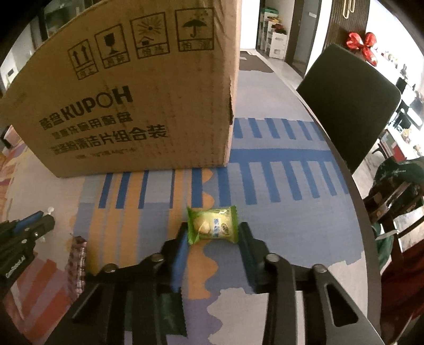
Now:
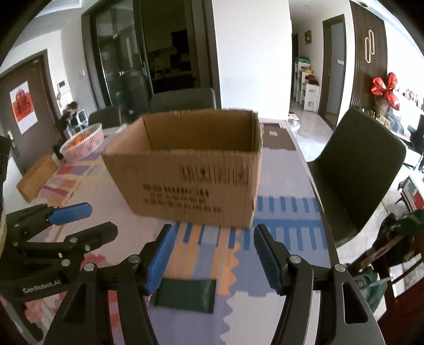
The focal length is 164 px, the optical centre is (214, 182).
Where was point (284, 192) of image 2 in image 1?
[270, 113]
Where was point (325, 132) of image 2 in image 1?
[293, 77]
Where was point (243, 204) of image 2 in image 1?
[208, 107]
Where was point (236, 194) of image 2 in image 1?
[190, 81]
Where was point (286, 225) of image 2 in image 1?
[284, 158]
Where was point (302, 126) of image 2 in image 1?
hidden
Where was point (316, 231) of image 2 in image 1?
[329, 167]
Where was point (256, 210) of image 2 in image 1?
[232, 137]
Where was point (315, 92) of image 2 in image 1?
[282, 40]
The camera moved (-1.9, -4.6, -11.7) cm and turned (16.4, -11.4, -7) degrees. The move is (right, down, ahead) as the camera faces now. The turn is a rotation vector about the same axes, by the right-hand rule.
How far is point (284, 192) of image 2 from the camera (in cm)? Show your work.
In image 1: (270, 113)
Lens distortion: too large to triangulate
Estimated depth ≈ 31.9 cm
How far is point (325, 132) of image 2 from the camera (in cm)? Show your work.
In image 1: (293, 77)
Lens distortion: too large to triangulate
Estimated depth ≈ 211.4 cm
